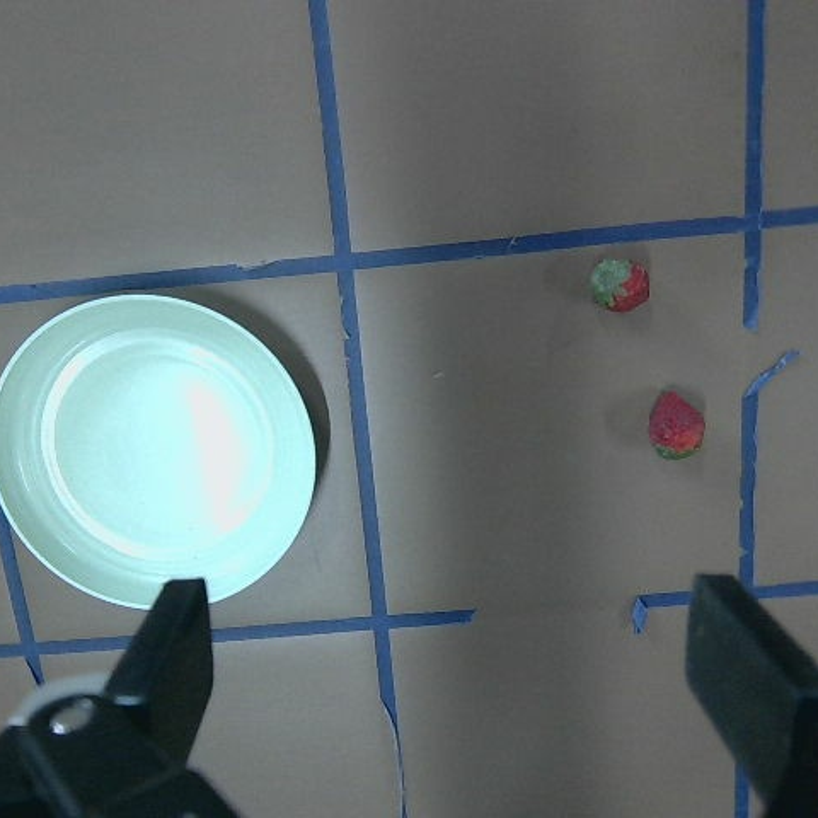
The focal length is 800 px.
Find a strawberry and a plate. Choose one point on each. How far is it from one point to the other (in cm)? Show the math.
Strawberry: at (677, 426), depth ≈ 46.4 cm
Plate: at (150, 450), depth ≈ 49.4 cm
Gap in the image plane ≈ 31.5 cm
Depth gap = 49.4 - 46.4 = 3.0 cm
Total distance = √(gap in the image plane² + depth gap²) = √(31.5² + 3.0²) = 31.6 cm
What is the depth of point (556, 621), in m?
0.523
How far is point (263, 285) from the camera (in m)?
0.475
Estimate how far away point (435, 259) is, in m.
0.470
